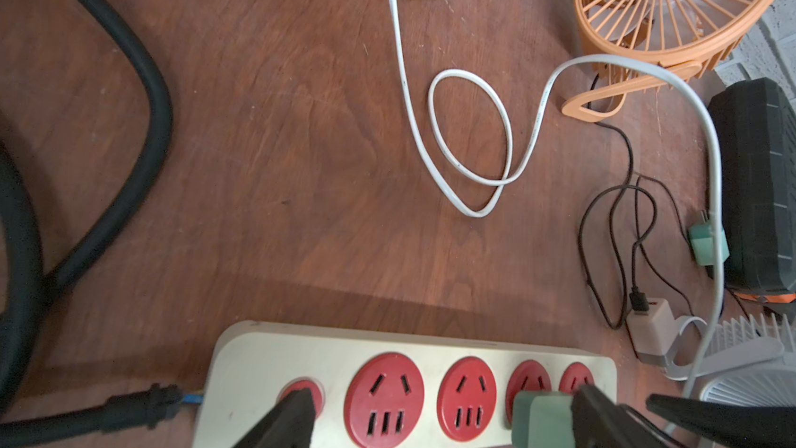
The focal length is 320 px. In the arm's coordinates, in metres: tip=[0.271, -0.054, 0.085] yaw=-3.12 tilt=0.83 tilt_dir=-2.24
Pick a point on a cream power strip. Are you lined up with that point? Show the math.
Cream power strip: pixel (416, 396)
Going straight down, the gripper lands at: (385, 360)
Error right in the image ~ 0.016 m
Error up in the image ~ -0.017 m
Image right, in the arm's axes = (cos(yaw), sin(yaw)) = (cos(-3.12), sin(-3.12)) = (-1.000, -0.022)
Image up, in the arm's axes = (-sin(yaw), cos(yaw)) = (0.022, -1.000)
Move = error right * image right + error up * image up = 0.016 * (-1.000, -0.022) + (-0.017) * (0.022, -1.000) = (-0.016, 0.017) m
Goal = tip + move = (0.271, -0.054) + (-0.016, 0.017) = (0.255, -0.037) m
Distance to move = sqrt((-0.016)**2 + 0.017**2) = 0.023 m
Lined up (within 0.02 m)? 0.023 >= 0.02, so no
